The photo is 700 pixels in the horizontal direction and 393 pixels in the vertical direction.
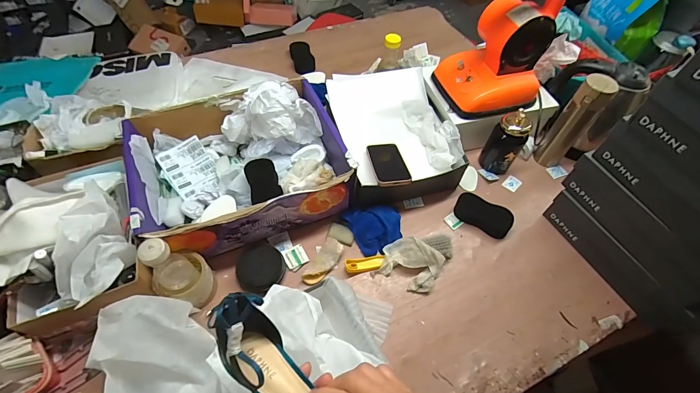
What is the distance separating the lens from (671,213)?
0.55 metres

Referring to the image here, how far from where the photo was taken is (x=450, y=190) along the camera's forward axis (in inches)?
32.62

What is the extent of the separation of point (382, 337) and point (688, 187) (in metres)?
0.54

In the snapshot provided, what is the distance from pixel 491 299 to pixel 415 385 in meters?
0.23

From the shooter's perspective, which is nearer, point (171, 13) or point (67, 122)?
point (67, 122)

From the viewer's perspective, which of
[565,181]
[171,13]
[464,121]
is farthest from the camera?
[171,13]

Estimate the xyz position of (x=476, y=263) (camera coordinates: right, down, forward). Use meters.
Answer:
(0.269, 0.143, 0.724)

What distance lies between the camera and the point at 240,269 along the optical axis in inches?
26.03

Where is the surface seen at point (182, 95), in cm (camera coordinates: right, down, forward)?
(-45.3, -27.3, 93.5)

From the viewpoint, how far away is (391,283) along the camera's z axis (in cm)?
69.1

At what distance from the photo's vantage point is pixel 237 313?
347mm

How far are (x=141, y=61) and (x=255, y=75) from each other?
33.0 cm

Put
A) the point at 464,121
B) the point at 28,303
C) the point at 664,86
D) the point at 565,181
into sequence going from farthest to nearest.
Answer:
the point at 464,121, the point at 565,181, the point at 28,303, the point at 664,86

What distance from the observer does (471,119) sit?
2.632 ft

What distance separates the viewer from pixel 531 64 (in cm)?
79.2

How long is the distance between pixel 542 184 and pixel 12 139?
4.051 feet

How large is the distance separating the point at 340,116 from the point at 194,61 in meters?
0.56

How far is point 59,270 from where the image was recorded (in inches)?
21.22

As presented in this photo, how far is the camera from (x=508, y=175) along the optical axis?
2.816 feet

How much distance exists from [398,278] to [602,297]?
41.4 centimetres

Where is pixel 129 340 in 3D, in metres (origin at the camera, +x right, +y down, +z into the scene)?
(-0.318, 0.209, 0.498)

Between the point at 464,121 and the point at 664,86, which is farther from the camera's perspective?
the point at 464,121

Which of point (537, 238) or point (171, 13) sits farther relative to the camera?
point (171, 13)
